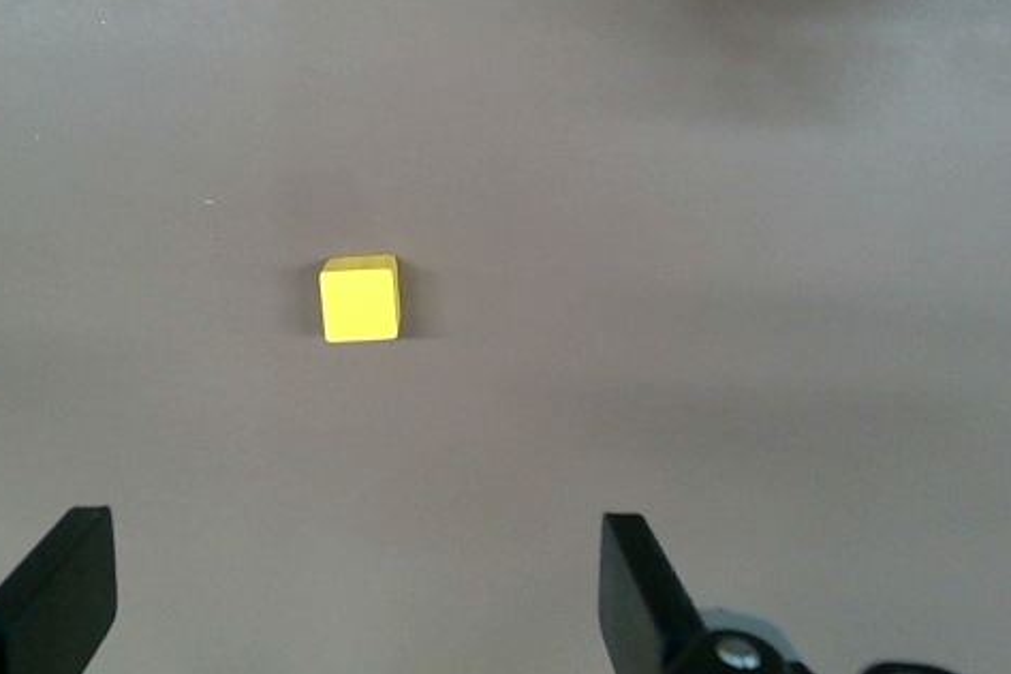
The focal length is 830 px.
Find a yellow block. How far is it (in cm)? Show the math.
Position in the image: (360, 298)
Endpoints: (319, 299), (400, 299)
Apparent size = 400 − 319 = 81 px
Physical size ≈ 5.4 cm
Depth = focal length × physical size / apparent size = 830 × 5.4 / 81 = 55.3 cm
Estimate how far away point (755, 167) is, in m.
0.583
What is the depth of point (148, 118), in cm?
58.9
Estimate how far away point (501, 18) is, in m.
0.570
